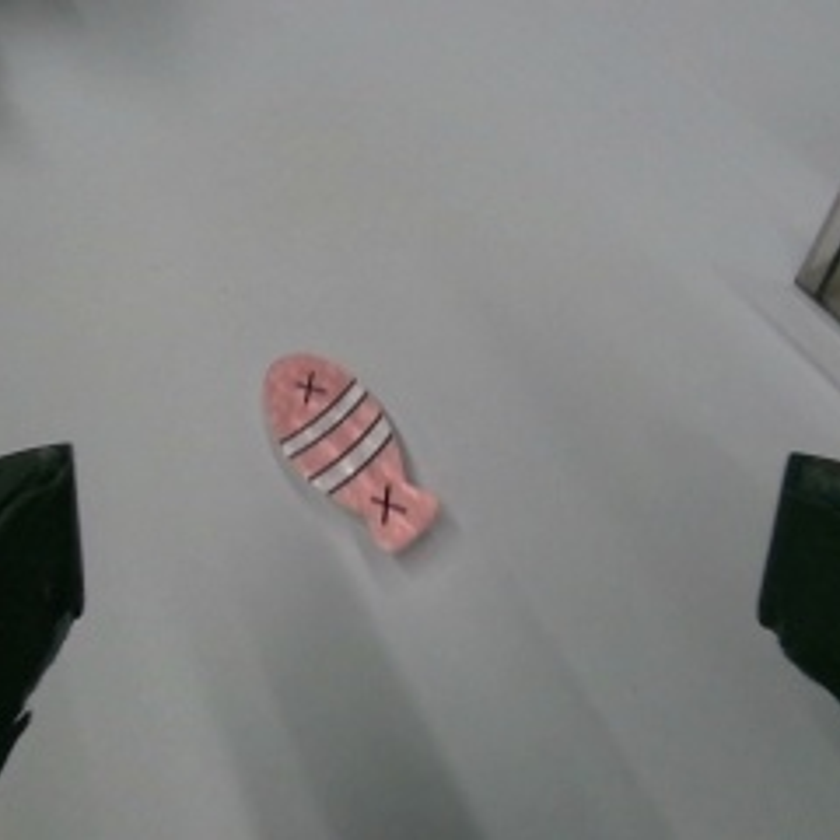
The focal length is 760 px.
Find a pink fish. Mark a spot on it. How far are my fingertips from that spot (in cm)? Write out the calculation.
Where the fingertips would meet: pixel (401, 463), depth ≈ 11.2 cm
Pink fish: pixel (334, 435), depth ≈ 17.0 cm
Forward = object depth − fingertip depth = 17.0 − 11.2 = 5.8 cm
Right of the fingertips ≈ -1.0 cm
Down from the fingertips ≈ -0.3 cm
Distance = √(forward² + right² + down²) = √(5.8² + (-1.0)² + (-0.3)²) = 5.9 cm
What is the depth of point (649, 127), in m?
0.210
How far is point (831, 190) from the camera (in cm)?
19.0
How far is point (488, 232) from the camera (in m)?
0.197
